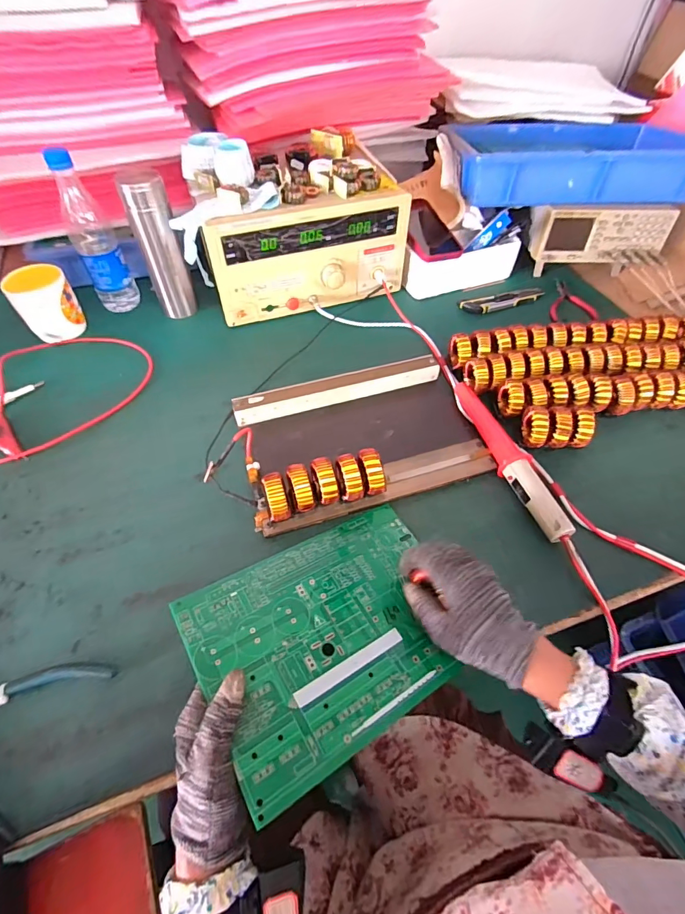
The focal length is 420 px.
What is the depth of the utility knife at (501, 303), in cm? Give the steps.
Opposite edges: (460, 309), (544, 293)
Physical size across the view ≈ 15.5 cm
Size in the image = √((544 - 460)² + (309 - 293)²) = 86 px
Distance from the camera = focal length × physical size / size in the image = 420 × 15.5 / 86 = 75.7 cm
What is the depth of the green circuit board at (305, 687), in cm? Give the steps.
Opposite edges: (186, 652), (416, 542)
Physical size across the view ≈ 23.9 cm
Size in the image = √((416 - 186)² + (652 - 542)²) = 255 px
Distance from the camera = focal length × physical size / size in the image = 420 × 23.9 / 255 = 39.4 cm
